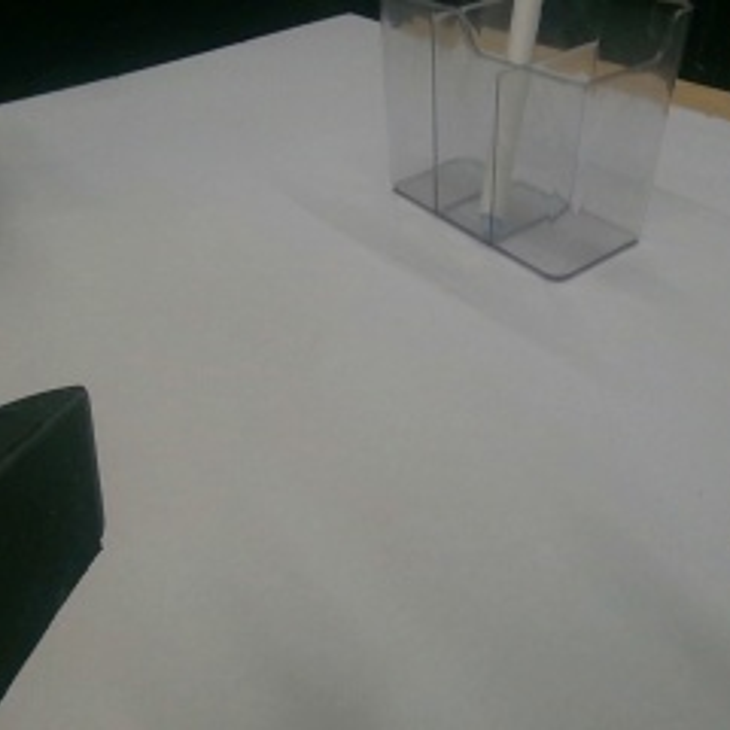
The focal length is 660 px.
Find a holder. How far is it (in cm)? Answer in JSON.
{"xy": [527, 141], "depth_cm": 26.8}
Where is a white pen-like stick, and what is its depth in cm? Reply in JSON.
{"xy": [512, 92], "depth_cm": 26.2}
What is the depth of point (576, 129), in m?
0.246
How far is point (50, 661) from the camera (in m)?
0.177
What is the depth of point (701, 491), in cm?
20.3
